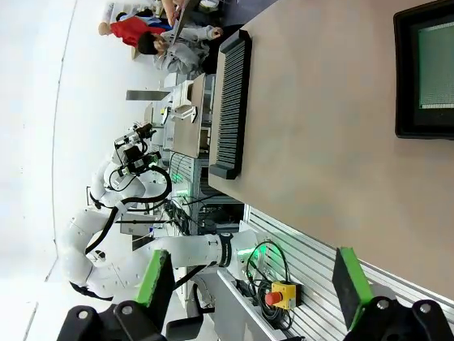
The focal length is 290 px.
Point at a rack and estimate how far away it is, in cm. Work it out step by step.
Position in the image: (233, 104)
Edges: (224, 178), (237, 31)
Apparent span = sqrt((237 - 224)^2 + (178 - 31)^2) = 148 px
Actual span ≈ 47.7 cm
Depth = focal length * actual span / apparent span = 290 * 47.7 / 148 = 93.5 cm
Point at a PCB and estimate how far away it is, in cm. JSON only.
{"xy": [445, 66], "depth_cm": 30.2}
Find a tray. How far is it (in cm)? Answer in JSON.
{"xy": [404, 76], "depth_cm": 35.3}
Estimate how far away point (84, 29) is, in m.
4.265
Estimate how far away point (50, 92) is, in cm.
423.7
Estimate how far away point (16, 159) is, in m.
4.114
